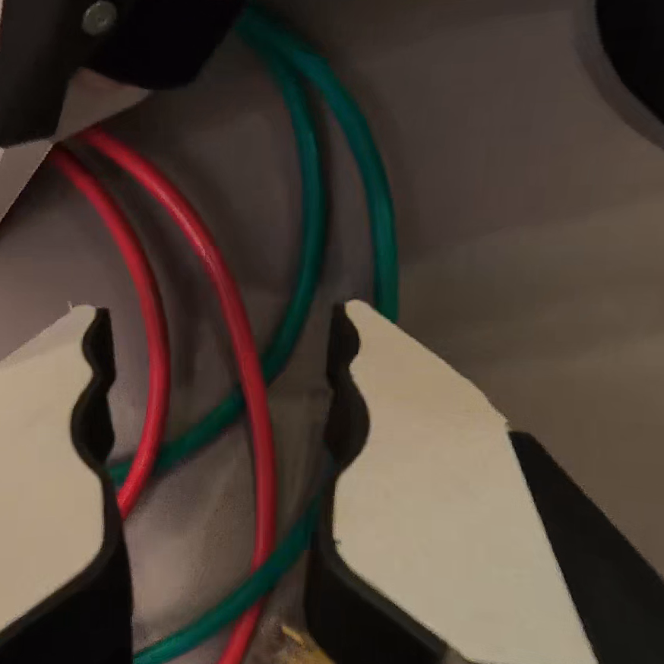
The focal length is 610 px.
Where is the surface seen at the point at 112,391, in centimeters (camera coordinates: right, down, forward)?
(-6.4, 1.7, 16.6)

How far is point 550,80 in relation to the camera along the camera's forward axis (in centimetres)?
18.0

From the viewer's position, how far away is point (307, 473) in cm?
17.4

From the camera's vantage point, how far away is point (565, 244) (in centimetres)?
18.1

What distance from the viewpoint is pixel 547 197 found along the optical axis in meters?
0.180

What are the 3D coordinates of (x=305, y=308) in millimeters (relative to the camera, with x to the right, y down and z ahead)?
(-9, -6, 168)

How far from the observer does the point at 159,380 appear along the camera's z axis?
0.155 meters

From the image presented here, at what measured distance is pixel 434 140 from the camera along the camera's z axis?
0.580ft

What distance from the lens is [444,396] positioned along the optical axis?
0.335ft

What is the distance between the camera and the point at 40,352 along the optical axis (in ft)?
0.330

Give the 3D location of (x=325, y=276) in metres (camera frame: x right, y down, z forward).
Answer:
(-0.004, -0.015, 0.173)

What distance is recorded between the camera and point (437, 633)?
0.065 m
